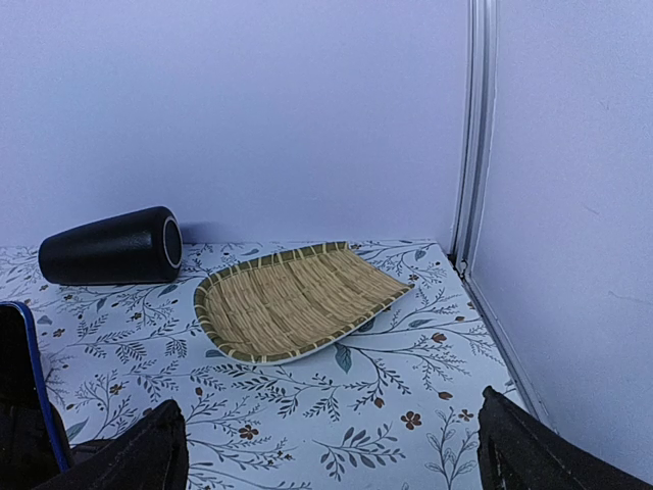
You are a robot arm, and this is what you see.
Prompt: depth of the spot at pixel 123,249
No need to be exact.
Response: Relative to the camera, the spot at pixel 123,249 sits at a depth of 376mm.

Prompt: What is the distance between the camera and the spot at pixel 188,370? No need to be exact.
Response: The distance from the camera to the spot at pixel 188,370 comes out to 293mm.

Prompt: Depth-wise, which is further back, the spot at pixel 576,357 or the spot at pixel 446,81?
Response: Comparing the spot at pixel 576,357 with the spot at pixel 446,81, the object at greater depth is the spot at pixel 446,81.

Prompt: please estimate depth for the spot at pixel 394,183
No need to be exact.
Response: In this image, the depth of the spot at pixel 394,183 is roughly 485mm.

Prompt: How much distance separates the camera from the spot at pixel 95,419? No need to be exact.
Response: Judging by eye, the spot at pixel 95,419 is 228mm from the camera.

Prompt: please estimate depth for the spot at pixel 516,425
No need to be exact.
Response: The distance between the lens and the spot at pixel 516,425 is 72mm.

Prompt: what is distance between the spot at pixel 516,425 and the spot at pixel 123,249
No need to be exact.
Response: The real-world distance between the spot at pixel 516,425 and the spot at pixel 123,249 is approximately 428mm.

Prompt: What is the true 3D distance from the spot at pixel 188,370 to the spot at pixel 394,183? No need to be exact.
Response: The direct distance between the spot at pixel 188,370 and the spot at pixel 394,183 works out to 359mm.

